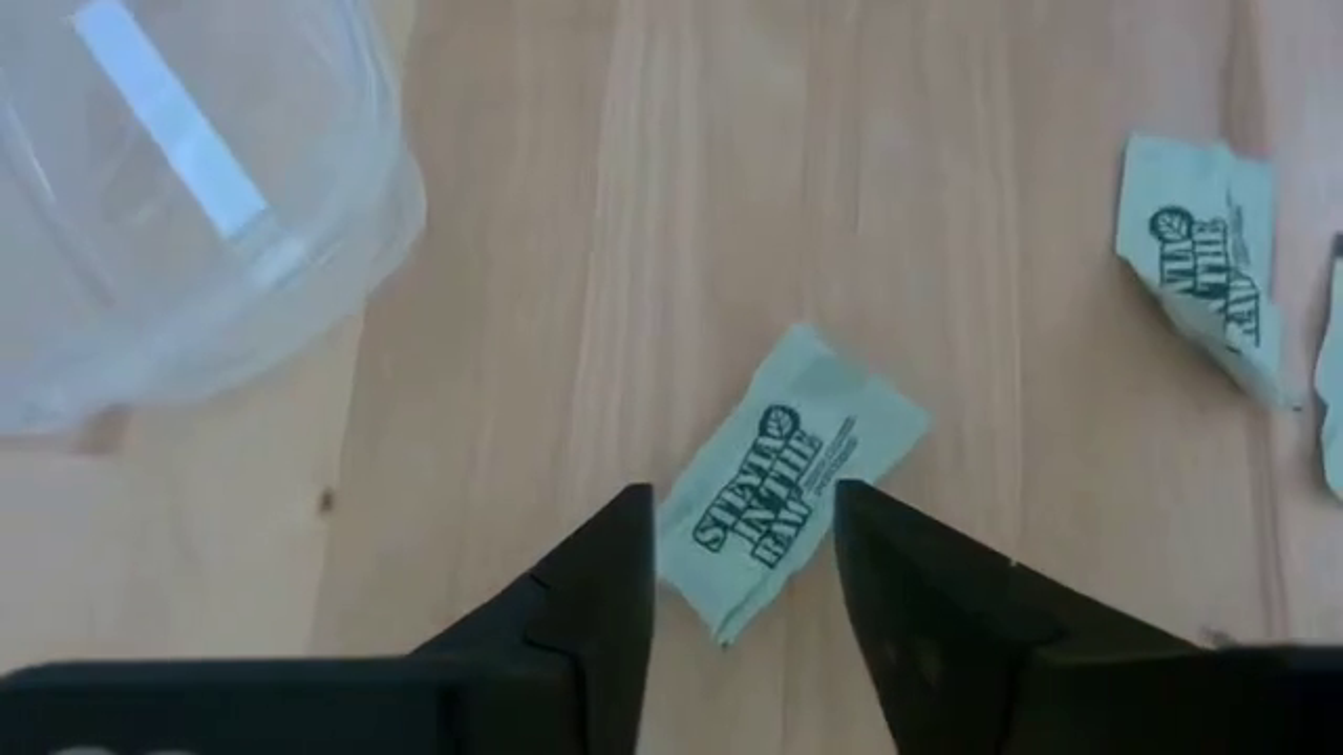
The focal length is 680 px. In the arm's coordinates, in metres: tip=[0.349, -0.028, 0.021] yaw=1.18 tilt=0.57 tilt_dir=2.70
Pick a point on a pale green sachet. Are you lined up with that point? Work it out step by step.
Pale green sachet: pixel (823, 426)
Spot straight below the gripper: (726, 508)
Offset right in the picture ≈ 0.020 m
Offset up in the picture ≈ 0.016 m
Picture right, in the arm's axes = (cos(yaw), sin(yaw)) = (cos(1.18), sin(1.18)) = (0.381, 0.925)
Picture up, in the arm's axes = (-sin(yaw), cos(yaw)) = (-0.925, 0.381)
Move = offset right × picture right + offset up × picture up = 0.020 × (0.381, 0.925) + 0.016 × (-0.925, 0.381) = (-0.007, 0.025) m
Goal = tip + move = (0.349, -0.028) + (-0.007, 0.025) = (0.342, -0.003) m
Distance to move = √((-0.007)² + 0.025²) = 0.026 m
Lined up (within 0.02 m)? 0.026 ≥ 0.02, so no
